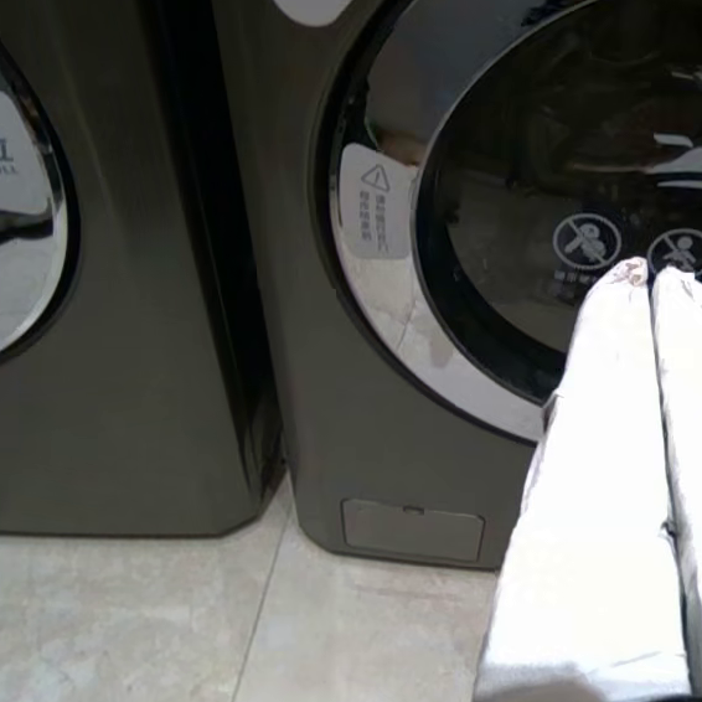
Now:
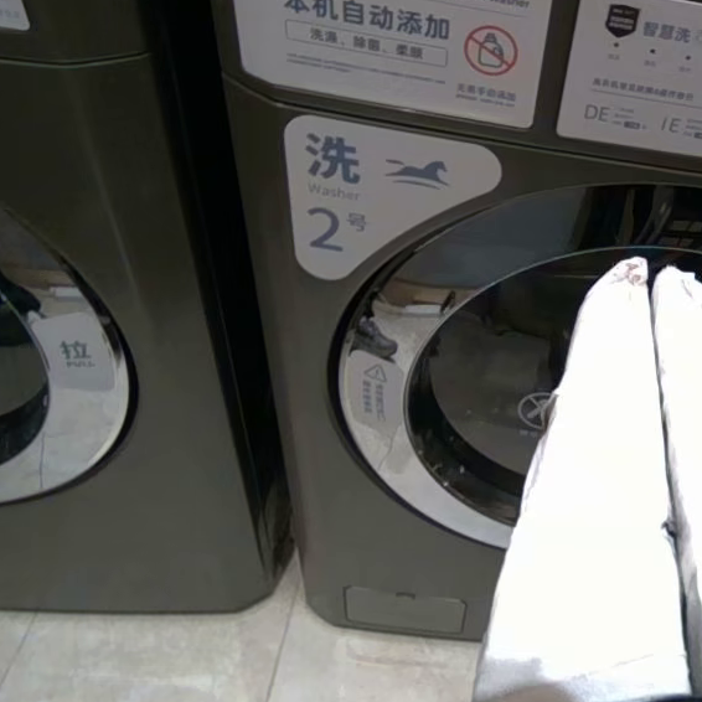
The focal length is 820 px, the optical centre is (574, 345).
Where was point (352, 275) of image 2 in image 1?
[345, 17]
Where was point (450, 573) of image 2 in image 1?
[467, 478]
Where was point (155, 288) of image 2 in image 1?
[90, 54]
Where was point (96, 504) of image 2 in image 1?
[41, 385]
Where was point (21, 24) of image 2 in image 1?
out of view
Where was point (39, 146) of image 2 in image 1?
out of view
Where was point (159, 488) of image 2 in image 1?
[115, 362]
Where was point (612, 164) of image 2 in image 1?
out of view
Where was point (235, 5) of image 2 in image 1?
out of view
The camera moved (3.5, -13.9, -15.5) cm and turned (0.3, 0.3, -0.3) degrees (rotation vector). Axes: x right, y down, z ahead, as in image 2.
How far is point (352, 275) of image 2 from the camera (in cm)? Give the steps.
Match in image 1: (345, 17)
Lens distortion: small
Corrected for the turn = (345, 17) rotated by (-0.3, -0.3, 0.3) degrees = (343, 20)
Parallax in y = 20 - 275 = -255 px
Pixels from centre = 20 - 345 = -325 px
Depth = (focal length * move down - pixels from centre * move ahead) / parallax = (820 * (-13.9) - (-325) * (-15.5)) / (-255) = (-11398 - 5037.5) / (-255) = -16435.5 / (-255) = 64.5 cm
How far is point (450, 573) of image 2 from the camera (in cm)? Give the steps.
Match in image 1: (467, 478)
Lens distortion: small
Corrected for the turn = (467, 478) rotated by (-0.3, -0.3, 0.3) degrees = (462, 482)
Parallax in y = 482 - 573 = -91 px
Pixels from centre = 482 - 345 = 137 px
Depth = (focal length * move down - pixels from centre * move ahead) / parallax = (820 * (-13.9) - 137 * (-15.5)) / (-91) = (-11398 - (-2123.5)) / (-91) = -9274.5 / (-91) = 101.9 cm
